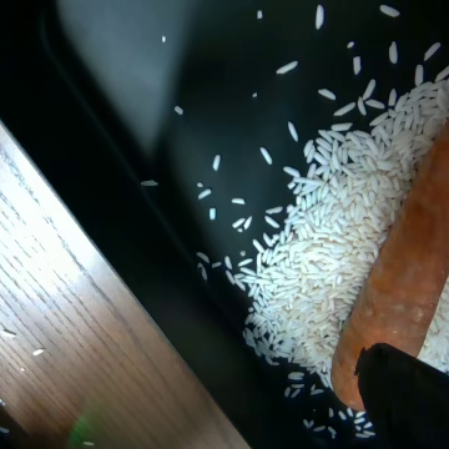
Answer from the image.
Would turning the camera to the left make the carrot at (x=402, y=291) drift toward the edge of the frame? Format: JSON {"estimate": "yes"}
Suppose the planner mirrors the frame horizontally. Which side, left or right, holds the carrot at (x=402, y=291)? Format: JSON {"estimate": "left"}
